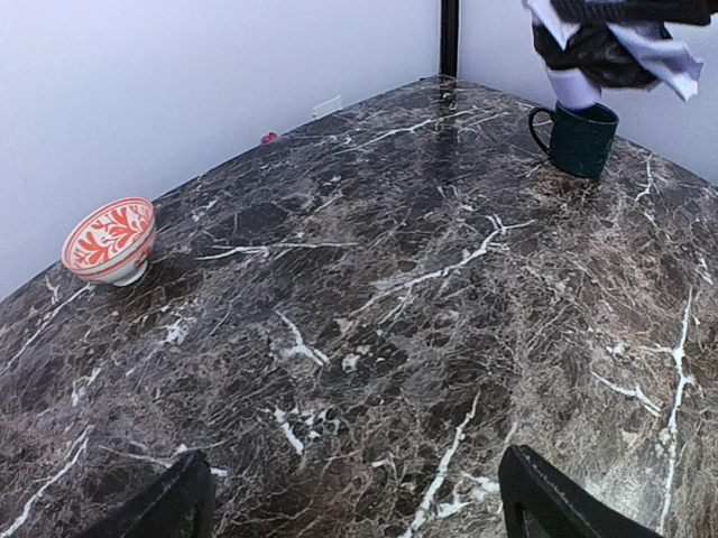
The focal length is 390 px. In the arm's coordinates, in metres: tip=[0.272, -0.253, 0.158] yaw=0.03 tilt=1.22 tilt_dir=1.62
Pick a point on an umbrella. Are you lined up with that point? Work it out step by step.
Umbrella: pixel (611, 46)
Where the gripper would land if it went straight down: (373, 534)
Offset right in the image ≈ 0.134 m
Offset up in the image ≈ 0.146 m
Image right, in the arm's axes = (cos(yaw), sin(yaw)) = (cos(0.03), sin(0.03)) = (1.000, 0.030)
Image up, in the arm's axes = (-sin(yaw), cos(yaw)) = (-0.030, 1.000)
Move = offset right * image right + offset up * image up = 0.134 * (1.000, 0.030) + 0.146 * (-0.030, 1.000) = (0.130, 0.150) m
Goal = tip + move = (0.272, -0.253) + (0.130, 0.150) = (0.402, -0.103) m
Length of the move = sqrt(0.130^2 + 0.150^2) = 0.198 m
Lined up (within 0.02 m)? 0.198 >= 0.02, so no
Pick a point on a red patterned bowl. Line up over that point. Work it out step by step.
Red patterned bowl: pixel (110, 238)
Where the gripper would land if it went straight down: (373, 534)
Offset right in the image ≈ -0.287 m
Offset up in the image ≈ 0.273 m
Image right, in the arm's axes = (cos(yaw), sin(yaw)) = (cos(0.03), sin(0.03)) = (1.000, 0.030)
Image up, in the arm's axes = (-sin(yaw), cos(yaw)) = (-0.030, 1.000)
Move = offset right * image right + offset up * image up = -0.287 * (1.000, 0.030) + 0.273 * (-0.030, 1.000) = (-0.295, 0.264) m
Goal = tip + move = (0.272, -0.253) + (-0.295, 0.264) = (-0.023, 0.011) m
Length of the move = sqrt((-0.295)^2 + 0.264^2) = 0.396 m
Lined up before moving (within 0.02 m)? 0.396 >= 0.02, so no
